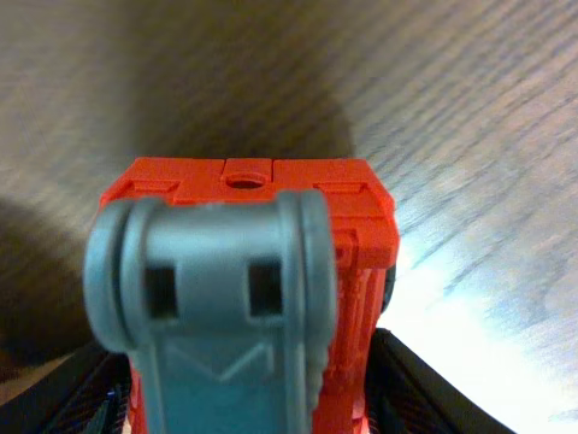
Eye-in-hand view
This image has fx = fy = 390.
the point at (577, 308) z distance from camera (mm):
131
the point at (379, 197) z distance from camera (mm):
78
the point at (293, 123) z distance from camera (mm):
105
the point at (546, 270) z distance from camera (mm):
125
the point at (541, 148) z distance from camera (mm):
110
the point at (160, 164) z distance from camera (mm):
86
